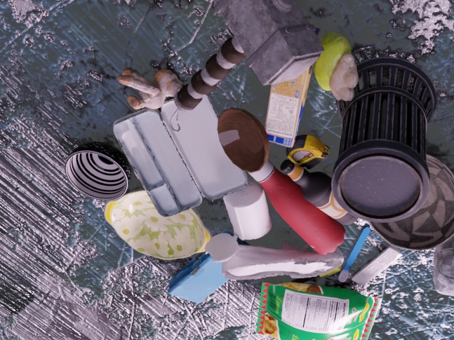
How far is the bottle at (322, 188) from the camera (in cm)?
116.2
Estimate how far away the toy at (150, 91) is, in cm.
107.4
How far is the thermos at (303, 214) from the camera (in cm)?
120.5
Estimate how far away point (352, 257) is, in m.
1.31
